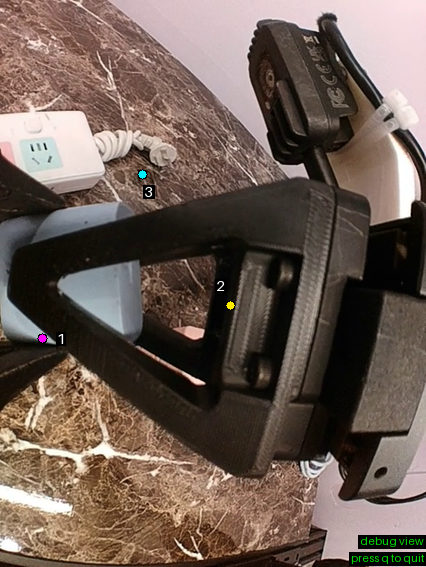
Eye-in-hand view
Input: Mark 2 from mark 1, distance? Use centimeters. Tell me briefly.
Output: About 6.0cm, straight-line.
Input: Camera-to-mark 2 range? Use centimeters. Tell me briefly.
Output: Depth: 6.2cm.
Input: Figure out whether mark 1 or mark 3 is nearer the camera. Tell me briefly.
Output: Mark 1, by the look of it.
